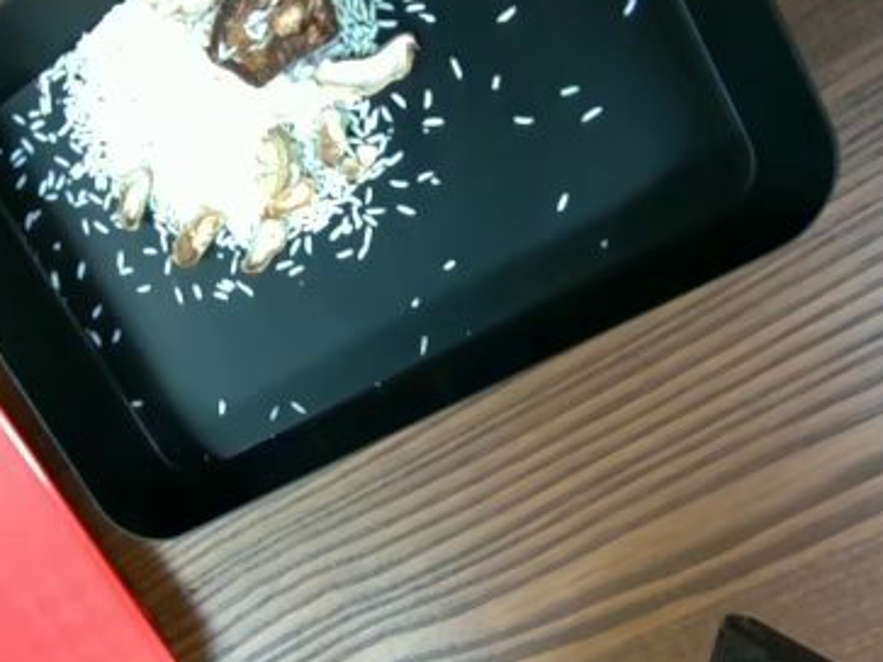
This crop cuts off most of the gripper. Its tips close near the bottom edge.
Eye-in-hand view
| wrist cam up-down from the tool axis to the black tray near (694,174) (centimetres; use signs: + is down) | -2.0 |
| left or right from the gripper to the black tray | right |
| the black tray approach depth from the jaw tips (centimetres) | 19.0 |
